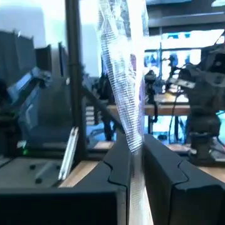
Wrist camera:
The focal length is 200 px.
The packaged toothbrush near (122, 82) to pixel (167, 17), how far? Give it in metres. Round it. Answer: about 4.58 m
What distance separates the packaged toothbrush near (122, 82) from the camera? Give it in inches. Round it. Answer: about 4 in
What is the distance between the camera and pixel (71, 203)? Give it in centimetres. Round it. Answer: about 3 cm
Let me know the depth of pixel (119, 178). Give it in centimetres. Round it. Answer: about 6 cm
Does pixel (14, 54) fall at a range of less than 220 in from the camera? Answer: yes
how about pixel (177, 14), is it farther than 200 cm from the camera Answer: yes
